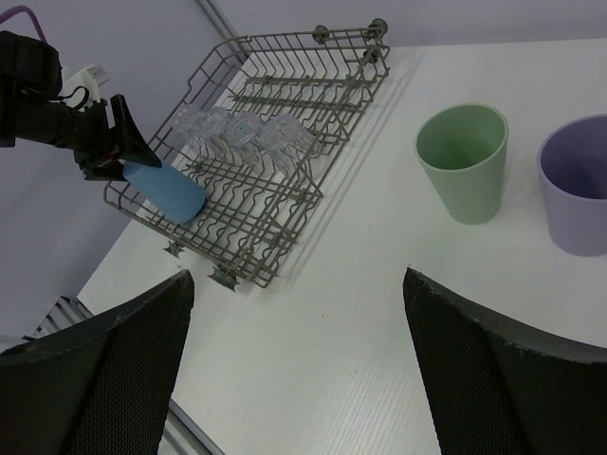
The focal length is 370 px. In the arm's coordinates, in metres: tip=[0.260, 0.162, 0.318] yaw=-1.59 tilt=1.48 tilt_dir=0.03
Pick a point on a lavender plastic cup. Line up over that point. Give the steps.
Lavender plastic cup: at (572, 158)
Spot straight below the gripper: (436, 400)
Offset right in the image ~ 0.179 m
Offset up in the image ~ 0.178 m
Image right, in the arm's axes = (cos(yaw), sin(yaw)) = (cos(-1.59), sin(-1.59)) = (-0.019, -1.000)
Image up, in the arm's axes = (-sin(yaw), cos(yaw)) = (1.000, -0.019)
Move = offset right * image right + offset up * image up = 0.179 * (-0.019, -1.000) + 0.178 * (1.000, -0.019) = (0.175, -0.182) m
Goal = tip + move = (0.260, 0.162) + (0.175, -0.182) = (0.435, -0.020) m
Distance to move = sqrt(0.175**2 + (-0.182)**2) = 0.252 m
Lined up before the move (within 0.02 m)? 0.252 >= 0.02, so no
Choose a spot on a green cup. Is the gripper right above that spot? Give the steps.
Green cup: at (460, 144)
Spot straight below the gripper: (436, 400)
Offset right in the image ~ 0.093 m
Offset up in the image ~ 0.249 m
Image right, in the arm's axes = (cos(yaw), sin(yaw)) = (cos(-1.59), sin(-1.59)) = (-0.019, -1.000)
Image up, in the arm's axes = (-sin(yaw), cos(yaw)) = (1.000, -0.019)
Move = offset right * image right + offset up * image up = 0.093 * (-0.019, -1.000) + 0.249 * (1.000, -0.019) = (0.247, -0.098) m
Goal = tip + move = (0.260, 0.162) + (0.247, -0.098) = (0.507, 0.064) m
Distance to move = sqrt(0.247**2 + (-0.098)**2) = 0.266 m
Lined up (within 0.02 m)? 0.266 >= 0.02, so no
